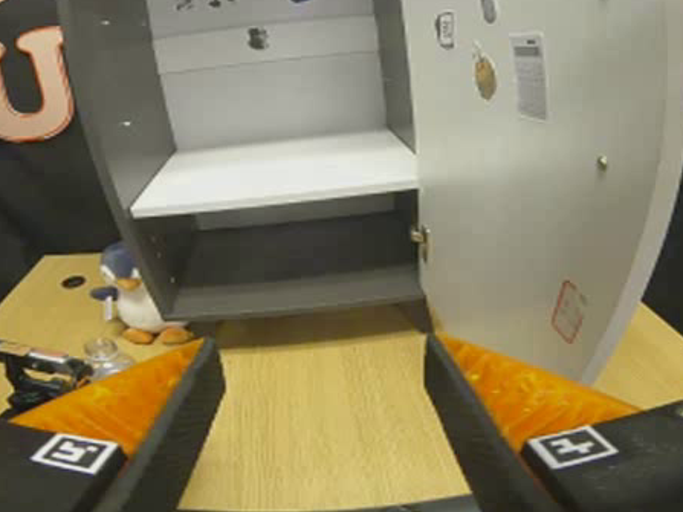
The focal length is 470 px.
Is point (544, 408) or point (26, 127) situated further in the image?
point (26, 127)

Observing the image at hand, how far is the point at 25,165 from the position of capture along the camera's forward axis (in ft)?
2.952

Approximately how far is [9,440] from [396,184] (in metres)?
0.559

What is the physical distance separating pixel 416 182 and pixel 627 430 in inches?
21.04

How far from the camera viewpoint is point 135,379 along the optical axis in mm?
122

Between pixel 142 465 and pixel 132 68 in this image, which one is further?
pixel 132 68

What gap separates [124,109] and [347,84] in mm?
415

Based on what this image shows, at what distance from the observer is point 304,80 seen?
0.773 metres

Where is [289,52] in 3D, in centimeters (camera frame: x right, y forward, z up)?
(-8.9, 73.9, 40.1)

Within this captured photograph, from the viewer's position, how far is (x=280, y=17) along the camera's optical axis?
0.697 metres

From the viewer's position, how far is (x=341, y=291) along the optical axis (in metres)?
0.696

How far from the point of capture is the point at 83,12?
1.271 ft

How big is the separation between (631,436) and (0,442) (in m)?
0.131

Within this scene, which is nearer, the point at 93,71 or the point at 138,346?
the point at 93,71

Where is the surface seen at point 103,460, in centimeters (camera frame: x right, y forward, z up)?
(-4.5, 7.3, -4.9)

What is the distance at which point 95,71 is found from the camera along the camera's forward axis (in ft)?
1.457

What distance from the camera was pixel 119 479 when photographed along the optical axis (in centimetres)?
7.4

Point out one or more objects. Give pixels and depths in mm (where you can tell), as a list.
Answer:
- cabinet (269, 173): 645 mm
- bottle (106, 355)
